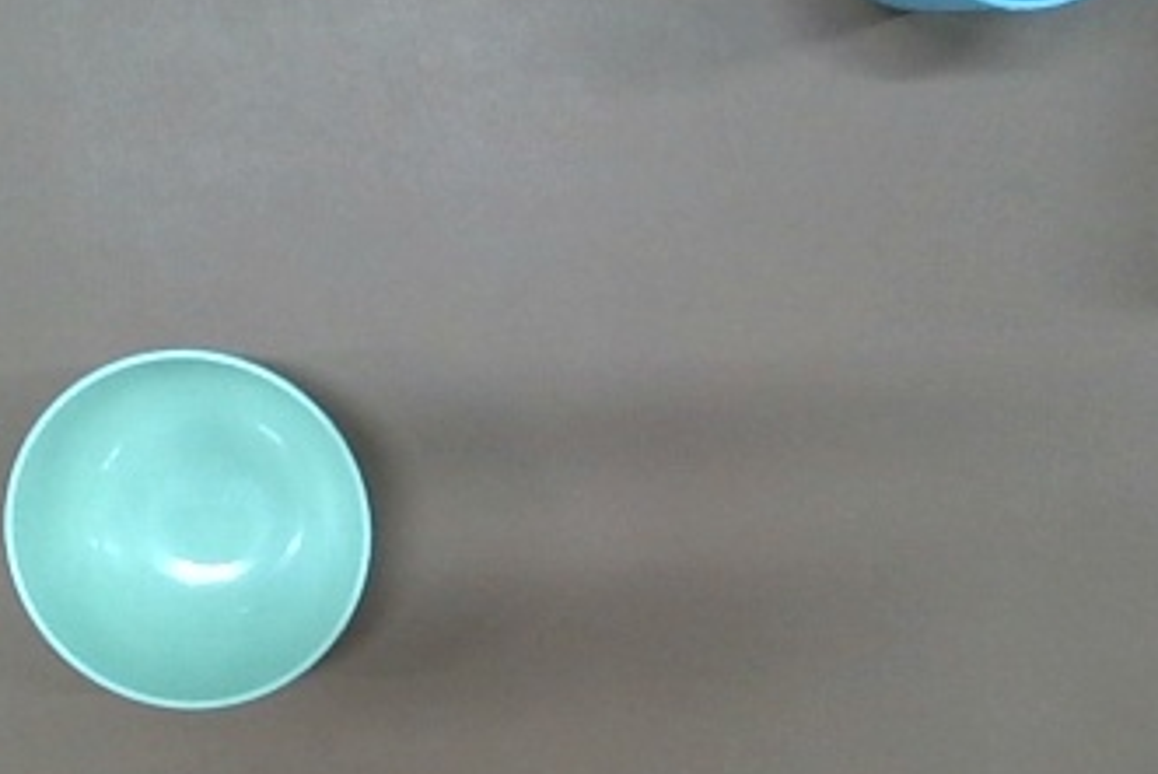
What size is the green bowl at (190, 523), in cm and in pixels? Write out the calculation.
True size ≈ 13.5 cm
Edge pixels: (5, 530), (369, 530)
Size in the image = 369 - 5 = 364 px
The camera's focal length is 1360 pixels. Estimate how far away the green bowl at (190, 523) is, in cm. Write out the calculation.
Distance from the camera = focal length · true size / size in the image = 1360 · 13.5 / 364 = 50.4 cm
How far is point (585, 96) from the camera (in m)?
0.518
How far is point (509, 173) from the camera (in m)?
0.524
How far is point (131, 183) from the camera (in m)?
0.529
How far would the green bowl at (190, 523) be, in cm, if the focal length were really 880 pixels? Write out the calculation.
Distance from the camera = focal length · true size / size in the image = 880 · 13.5 / 364 = 32.6 cm
